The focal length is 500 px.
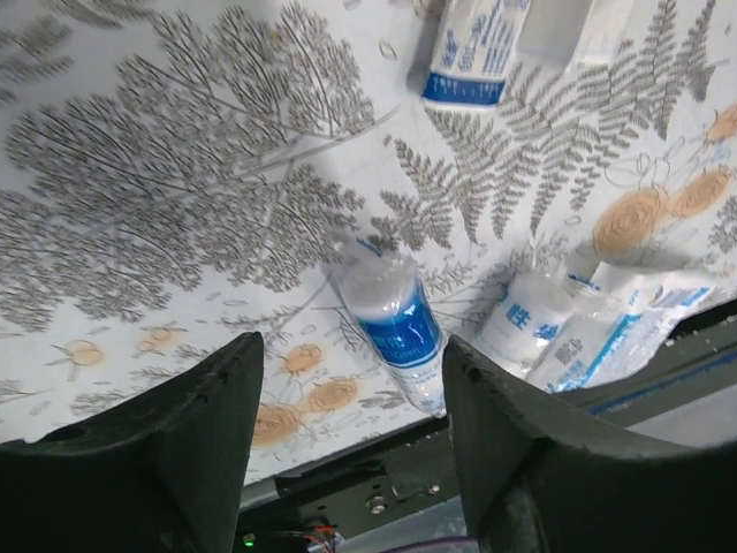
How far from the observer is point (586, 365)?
27.5cm

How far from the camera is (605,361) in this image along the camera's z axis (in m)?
0.28

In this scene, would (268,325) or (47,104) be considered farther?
(268,325)

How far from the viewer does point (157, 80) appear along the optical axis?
13.8cm

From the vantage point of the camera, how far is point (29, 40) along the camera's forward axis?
0.401ft

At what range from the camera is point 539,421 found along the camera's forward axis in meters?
0.08

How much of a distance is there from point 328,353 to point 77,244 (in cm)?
12.1

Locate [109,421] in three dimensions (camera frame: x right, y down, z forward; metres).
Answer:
(-0.042, 0.024, 0.079)

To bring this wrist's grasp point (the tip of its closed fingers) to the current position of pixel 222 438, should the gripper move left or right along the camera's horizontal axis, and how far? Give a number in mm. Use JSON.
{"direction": "left", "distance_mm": 25}

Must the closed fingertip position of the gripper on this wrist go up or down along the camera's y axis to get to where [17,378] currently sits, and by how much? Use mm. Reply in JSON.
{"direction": "down", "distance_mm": 20}

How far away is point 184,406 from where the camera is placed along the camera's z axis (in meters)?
0.09

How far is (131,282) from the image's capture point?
18.0cm

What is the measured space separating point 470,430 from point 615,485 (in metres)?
0.06

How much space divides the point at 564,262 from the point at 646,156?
0.198 ft

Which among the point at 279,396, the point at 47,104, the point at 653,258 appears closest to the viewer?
the point at 47,104

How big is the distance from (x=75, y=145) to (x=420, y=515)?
393 mm

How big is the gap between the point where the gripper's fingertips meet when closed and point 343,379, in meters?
0.12

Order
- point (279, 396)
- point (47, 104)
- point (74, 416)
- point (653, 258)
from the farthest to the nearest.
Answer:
point (653, 258) → point (279, 396) → point (74, 416) → point (47, 104)

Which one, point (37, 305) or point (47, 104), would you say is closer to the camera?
point (47, 104)

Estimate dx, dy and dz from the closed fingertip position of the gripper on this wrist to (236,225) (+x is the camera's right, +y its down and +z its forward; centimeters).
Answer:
(-4.2, -3.9, 2.9)

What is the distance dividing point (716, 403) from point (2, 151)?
0.56 metres

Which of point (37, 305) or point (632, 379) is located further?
point (632, 379)

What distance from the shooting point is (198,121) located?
0.15m

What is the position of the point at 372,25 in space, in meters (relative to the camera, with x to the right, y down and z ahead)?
(0.001, -0.074, 0.147)

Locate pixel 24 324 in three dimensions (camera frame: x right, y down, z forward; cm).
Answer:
(-12.6, 1.8, 17.7)

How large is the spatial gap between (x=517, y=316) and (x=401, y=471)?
6.95 inches

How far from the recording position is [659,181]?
0.768 ft
